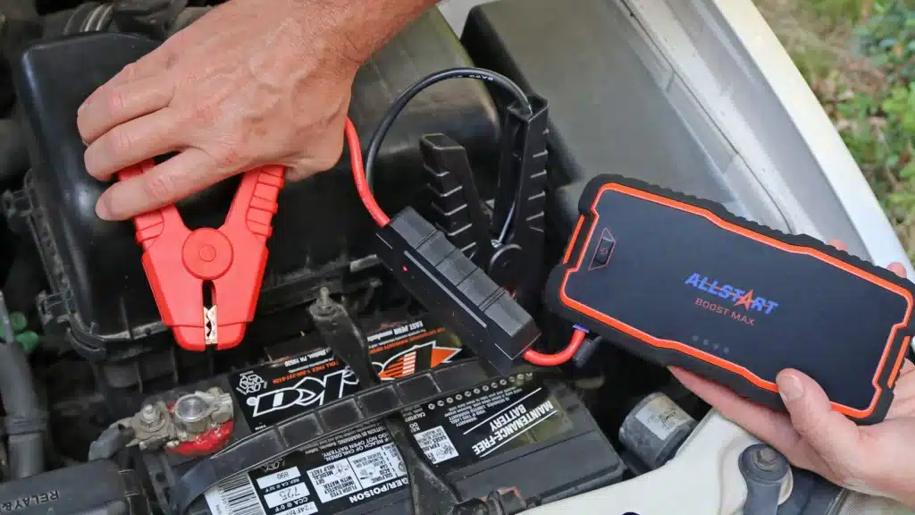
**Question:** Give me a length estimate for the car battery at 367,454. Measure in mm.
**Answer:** 229

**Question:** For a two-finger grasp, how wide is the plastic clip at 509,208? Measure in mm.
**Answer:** 60

